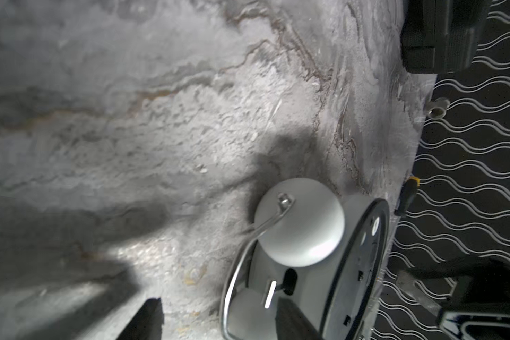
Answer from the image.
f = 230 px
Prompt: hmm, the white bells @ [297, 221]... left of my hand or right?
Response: Right

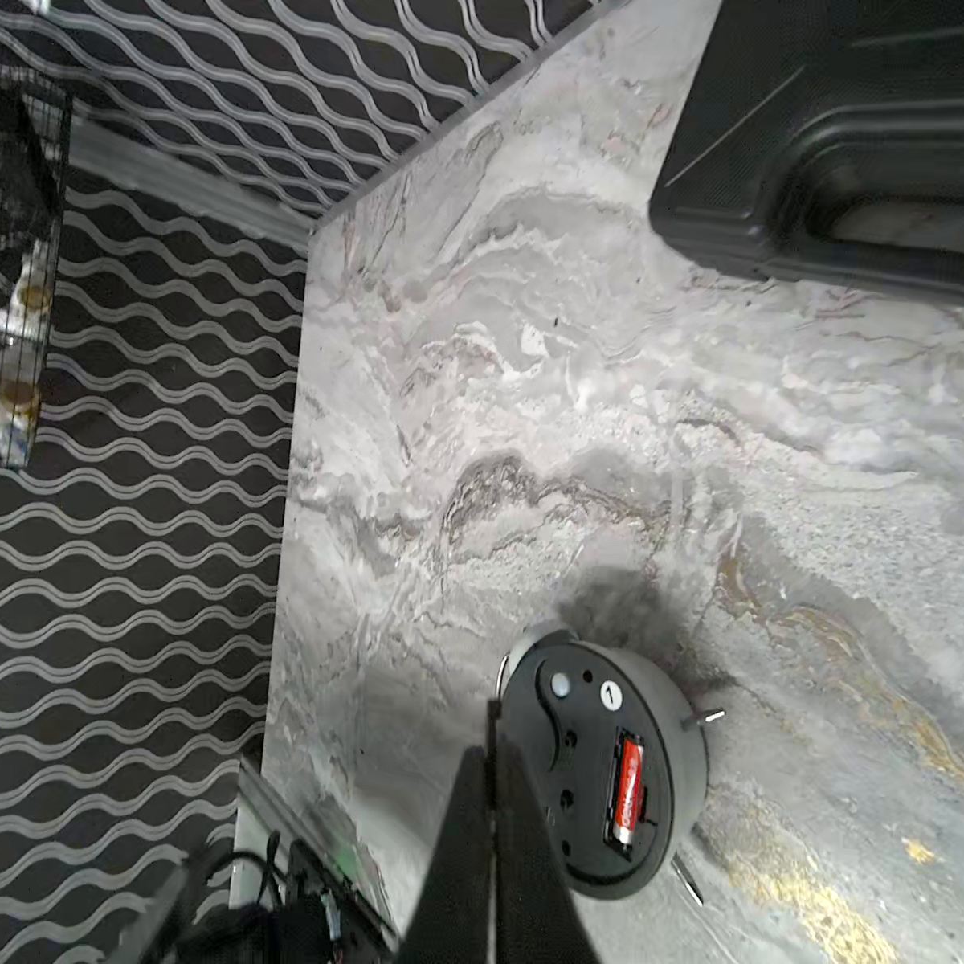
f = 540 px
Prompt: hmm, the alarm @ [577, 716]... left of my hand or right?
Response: Right

